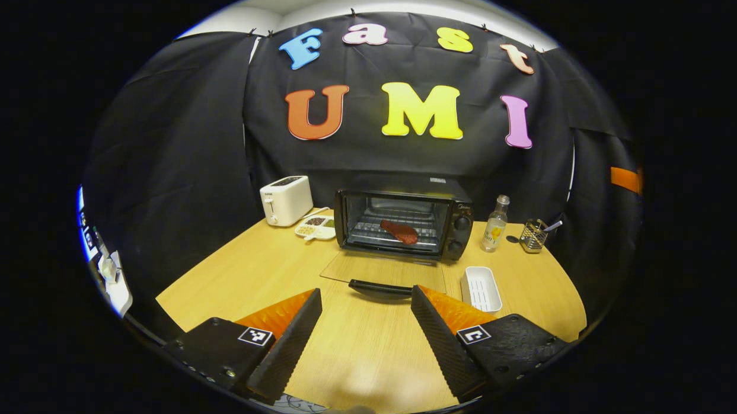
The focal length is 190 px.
Q: Which would the camera see as farther away: the white toaster at pixel (285,199) or the tabletop at pixel (245,272)?
A: Seen from the camera, of the white toaster at pixel (285,199) and the tabletop at pixel (245,272) the further one is the white toaster.
Q: Need depth of the small divided dish at pixel (315,228) from the camera. [millimetres]
A: The small divided dish at pixel (315,228) has a depth from the camera of 586 millimeters.
Q: Between pixel (470,311) and the dark handle at pixel (379,287), which is at greater depth?
A: Of the two, pixel (470,311) and the dark handle at pixel (379,287), the farther is the dark handle at pixel (379,287).
Q: Can you tell me whether pixel (415,342) or the white rectangular tray at pixel (481,288) is closer to the camera?
A: In this photo, of pixel (415,342) and the white rectangular tray at pixel (481,288), the one closer to the camera is pixel (415,342).
Q: What distance is pixel (318,230) from the camera at, in millimetres?
A: Measured from the camera, pixel (318,230) is 571 millimeters away.
